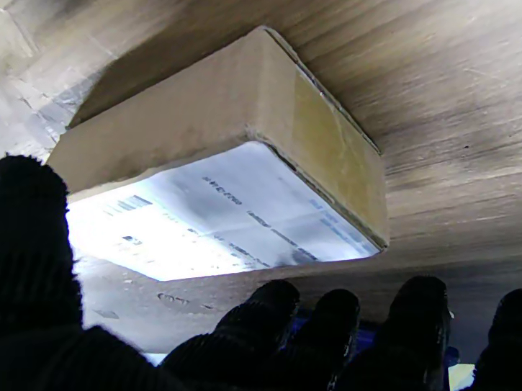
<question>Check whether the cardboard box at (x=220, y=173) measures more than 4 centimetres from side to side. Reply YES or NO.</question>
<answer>YES</answer>
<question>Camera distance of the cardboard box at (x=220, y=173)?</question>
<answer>11.4 centimetres</answer>
